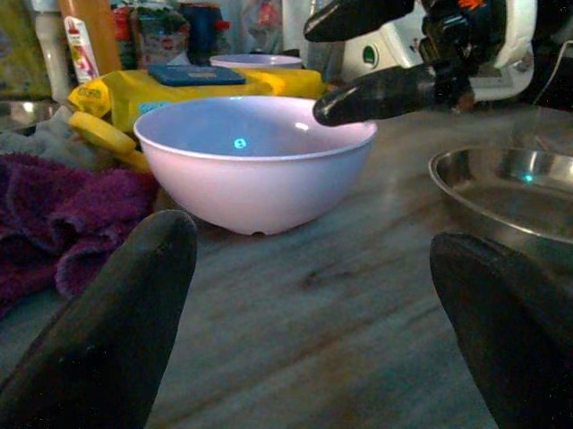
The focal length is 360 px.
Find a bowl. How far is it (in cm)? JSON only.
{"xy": [256, 161], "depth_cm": 15.6}
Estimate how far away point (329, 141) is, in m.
0.246
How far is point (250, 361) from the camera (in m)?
0.144
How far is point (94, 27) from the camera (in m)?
0.402
